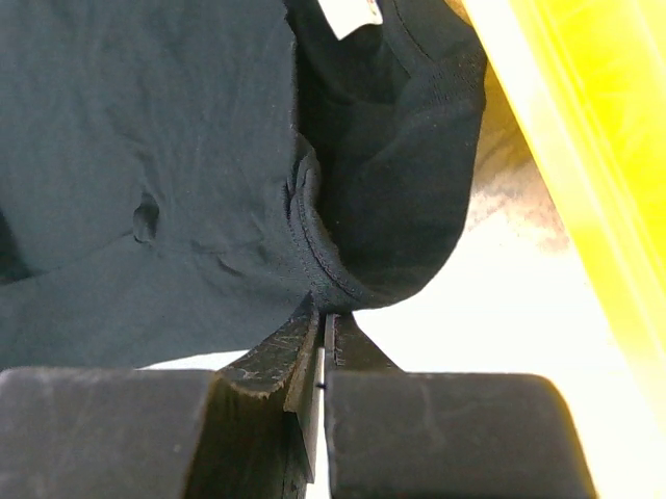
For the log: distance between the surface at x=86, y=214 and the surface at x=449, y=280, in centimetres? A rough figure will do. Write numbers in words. Thirty-five centimetres.
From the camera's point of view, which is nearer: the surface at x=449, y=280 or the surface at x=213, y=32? The surface at x=449, y=280.
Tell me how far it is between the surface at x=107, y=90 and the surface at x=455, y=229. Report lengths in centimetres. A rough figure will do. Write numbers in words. Thirty-one centimetres.
